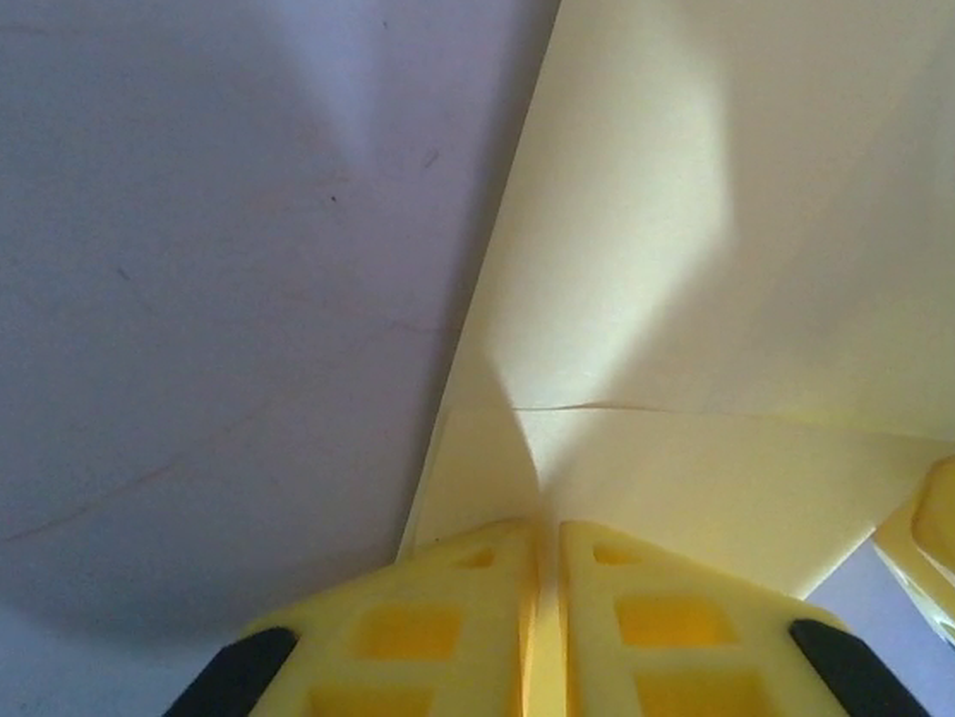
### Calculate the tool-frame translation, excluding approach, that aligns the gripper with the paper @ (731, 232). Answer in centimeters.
2.7 cm right; 3.9 cm up.

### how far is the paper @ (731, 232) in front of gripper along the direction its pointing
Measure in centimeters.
2.2 cm.

